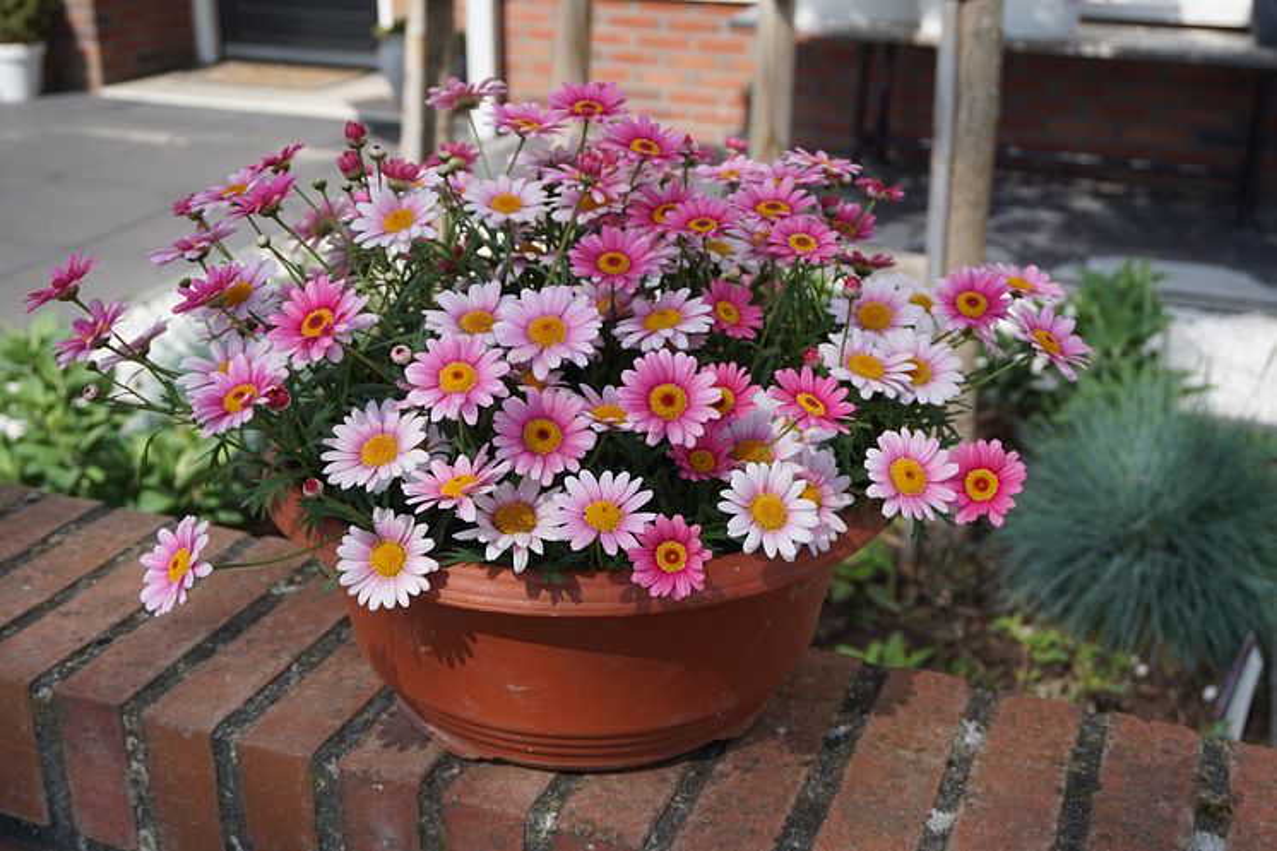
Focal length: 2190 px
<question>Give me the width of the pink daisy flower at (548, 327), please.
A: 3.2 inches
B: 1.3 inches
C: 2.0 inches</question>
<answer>C</answer>
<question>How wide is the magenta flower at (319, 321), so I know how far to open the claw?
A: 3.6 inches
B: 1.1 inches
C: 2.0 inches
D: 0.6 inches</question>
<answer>C</answer>
